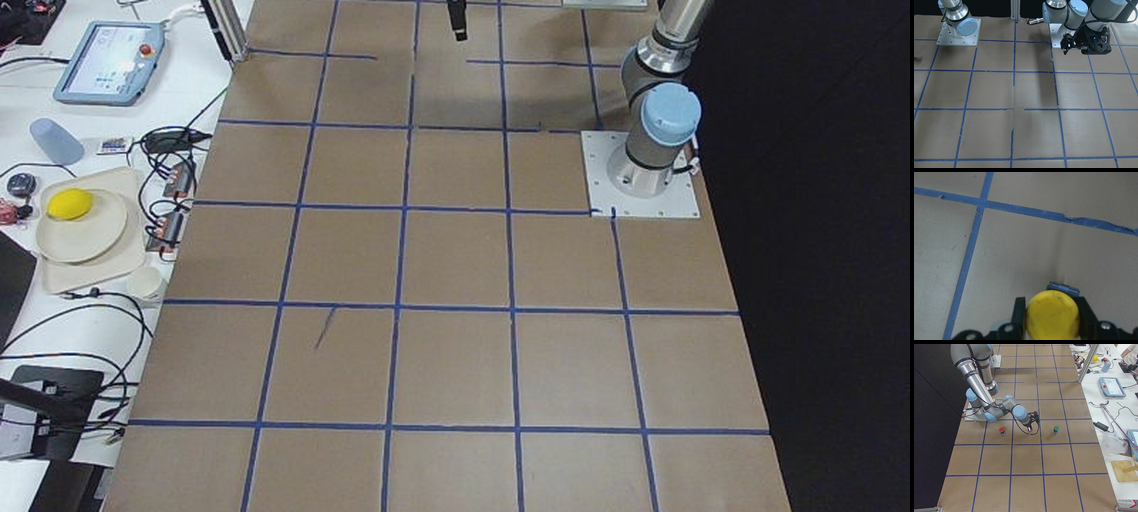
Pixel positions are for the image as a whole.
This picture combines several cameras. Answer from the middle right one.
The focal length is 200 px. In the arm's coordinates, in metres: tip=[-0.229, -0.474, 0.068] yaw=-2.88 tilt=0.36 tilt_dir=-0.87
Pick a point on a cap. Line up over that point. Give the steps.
Cap: at (1052, 314)
Spot straight below the gripper: (1050, 309)
Error right in the picture ≈ 0.004 m
Error up in the picture ≈ -0.001 m
Picture right, in the arm's axes = (cos(yaw), sin(yaw)) = (cos(-2.88), sin(-2.88)) = (-0.966, -0.259)
Picture up, in the arm's axes = (-sin(yaw), cos(yaw)) = (0.259, -0.966)
Move = error right × picture right + error up × picture up = 0.004 × (-0.966, -0.259) + (-0.001) × (0.259, -0.966) = (-0.004, 0.000) m
New position = tip + move = (-0.229, -0.474) + (-0.004, 0.000) = (-0.233, -0.474) m
Length of the move = √((-0.004)² + 0.000²) = 0.004 m
Lined up to begin with (within 0.02 m)? 0.004 < 0.02, so yes
